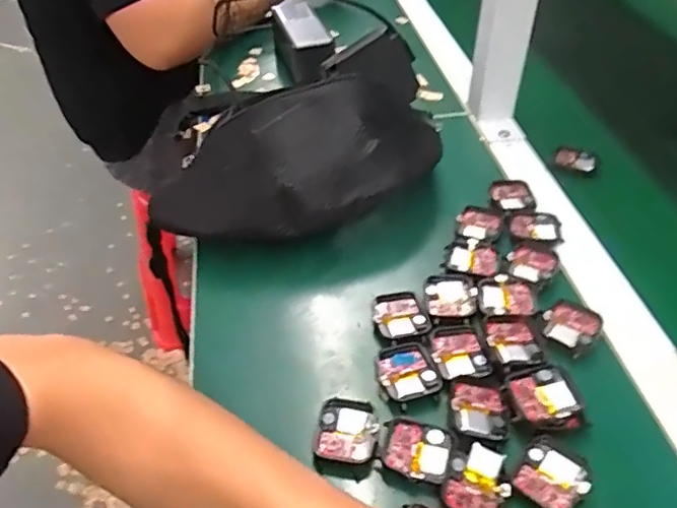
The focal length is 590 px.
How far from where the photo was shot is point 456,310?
436 millimetres

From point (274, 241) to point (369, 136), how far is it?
5.31 inches

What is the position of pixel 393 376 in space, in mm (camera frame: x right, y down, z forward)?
(37, 82, 394)

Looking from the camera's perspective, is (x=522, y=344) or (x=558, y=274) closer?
(x=522, y=344)

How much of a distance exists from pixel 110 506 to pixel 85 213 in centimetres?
107.9

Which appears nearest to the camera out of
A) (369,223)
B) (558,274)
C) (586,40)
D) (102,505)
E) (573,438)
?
(573,438)

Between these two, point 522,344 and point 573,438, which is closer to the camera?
point 573,438

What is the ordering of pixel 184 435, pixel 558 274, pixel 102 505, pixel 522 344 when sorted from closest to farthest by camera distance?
pixel 184 435, pixel 522 344, pixel 558 274, pixel 102 505

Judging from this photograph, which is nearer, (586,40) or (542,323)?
(542,323)

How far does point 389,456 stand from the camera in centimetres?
35.4

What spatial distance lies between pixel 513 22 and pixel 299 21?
291 millimetres

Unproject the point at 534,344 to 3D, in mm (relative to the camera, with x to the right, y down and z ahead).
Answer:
(136, 63, 405)

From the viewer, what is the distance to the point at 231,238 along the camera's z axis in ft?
1.548

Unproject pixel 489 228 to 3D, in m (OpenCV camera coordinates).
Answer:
(0.130, -0.022, 0.504)

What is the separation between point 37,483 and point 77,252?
0.781 metres

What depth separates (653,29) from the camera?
3.775 ft

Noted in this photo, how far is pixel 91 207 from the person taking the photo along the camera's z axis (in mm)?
1913

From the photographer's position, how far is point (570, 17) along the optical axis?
119.8cm

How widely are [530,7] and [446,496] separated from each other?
0.460m

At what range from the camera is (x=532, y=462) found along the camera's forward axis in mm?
350

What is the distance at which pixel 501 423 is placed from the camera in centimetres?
37.1

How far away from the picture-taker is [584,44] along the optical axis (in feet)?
4.055

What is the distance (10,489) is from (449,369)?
1.078 metres
